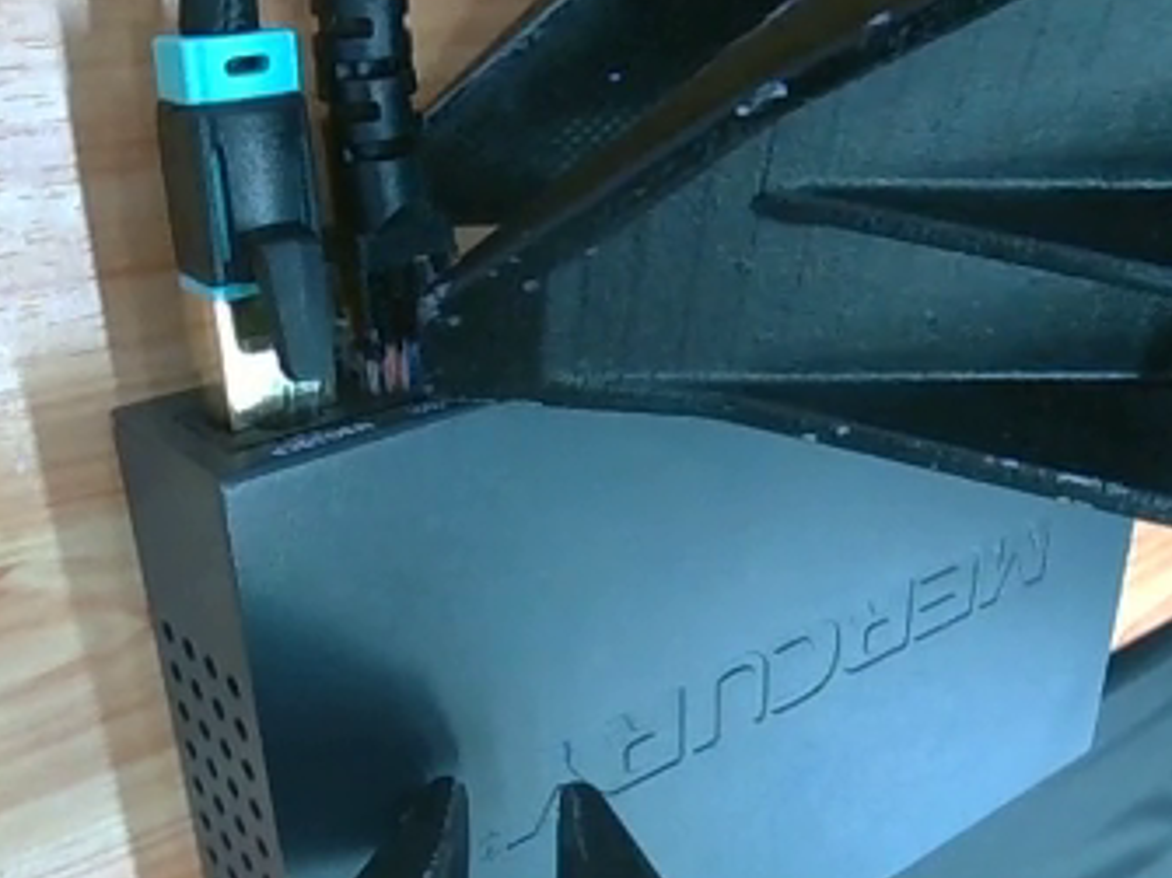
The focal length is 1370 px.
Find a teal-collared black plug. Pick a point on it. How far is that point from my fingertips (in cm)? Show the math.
Where the fingertips would meet: pixel (506, 820), depth ≈ 14.9 cm
Teal-collared black plug: pixel (232, 106), depth ≈ 11.7 cm
Ahead = object depth − fingertip depth = 11.7 − 14.9 = -3.2 cm
Right of the fingertips ≈ -2.3 cm
Down from the fingertips ≈ -6.5 cm
Straight-line distance = √(ahead² + right² + down²) = √((-3.2)² + (-2.3)² + (-6.5)²) = 7.6 cm
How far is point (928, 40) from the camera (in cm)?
9.8
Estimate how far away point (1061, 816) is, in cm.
29.9
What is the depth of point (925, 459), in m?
0.129
